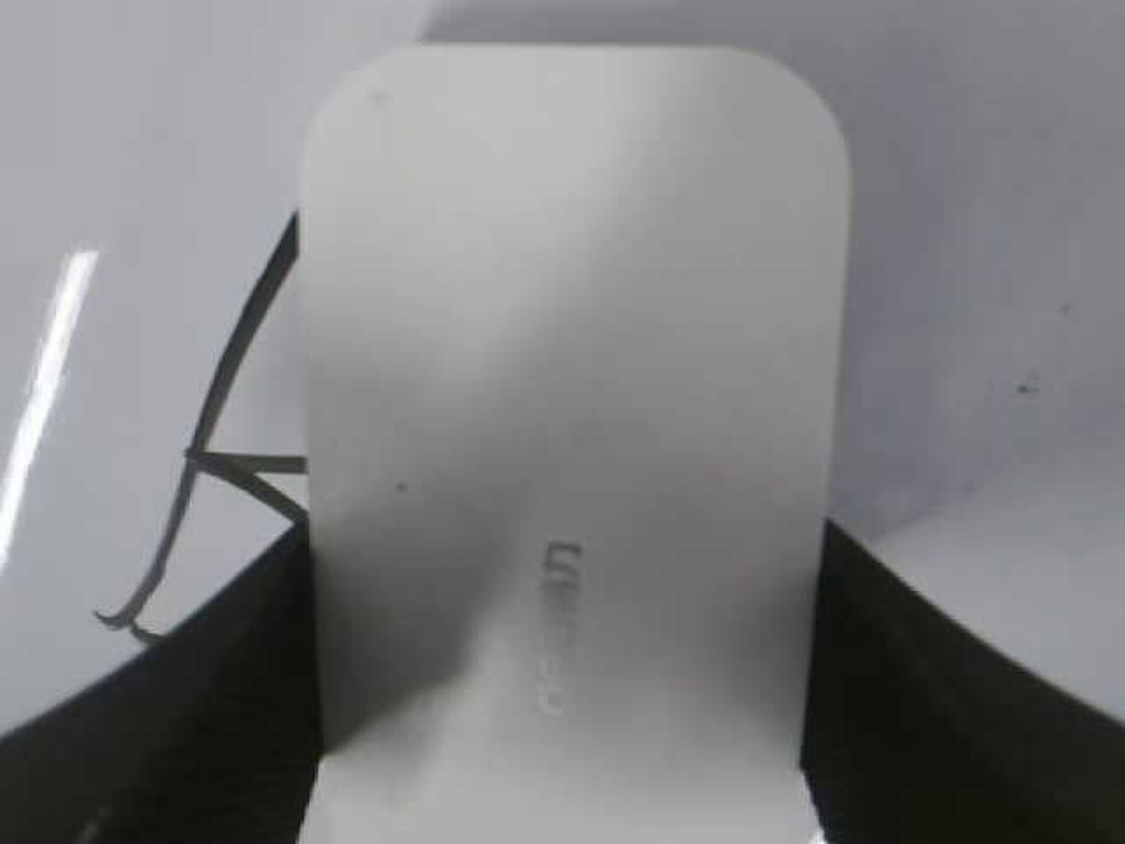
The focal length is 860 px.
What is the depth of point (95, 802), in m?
0.060
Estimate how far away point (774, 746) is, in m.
0.103
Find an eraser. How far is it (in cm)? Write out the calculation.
Pixel: (563, 442)
Edges: (308, 443), (830, 443)
Span in the image = 830 - 308 = 522 px
Physical span ≈ 6.0 cm
Distance from the camera = focal length * physical span / span in the image = 860 * 6.0 / 522 = 9.9 cm
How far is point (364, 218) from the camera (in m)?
0.095
